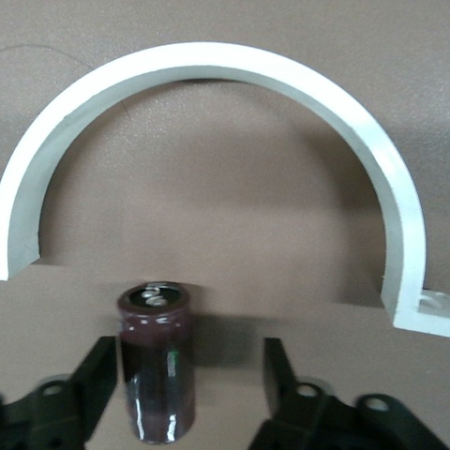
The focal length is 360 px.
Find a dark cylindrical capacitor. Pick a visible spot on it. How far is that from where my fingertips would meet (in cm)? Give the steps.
Where the fingertips would meet: at (189, 366), depth ≈ 16.4 cm
Dark cylindrical capacitor: at (156, 335), depth ≈ 13.4 cm
Ahead = object depth − fingertip depth = 13.4 − 16.4 = -3.0 cm
Right of the fingertips ≈ -1.0 cm
Down from the fingertips ≈ -2.3 cm
Straight-line distance = √(ahead² + right² + down²) = √((-3.0)² + (-1.0)² + (-2.3)²) = 3.9 cm
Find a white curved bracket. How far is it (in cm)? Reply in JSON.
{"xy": [418, 309], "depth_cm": 13.0}
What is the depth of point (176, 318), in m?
0.137
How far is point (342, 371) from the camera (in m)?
0.166
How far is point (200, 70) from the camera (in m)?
0.125
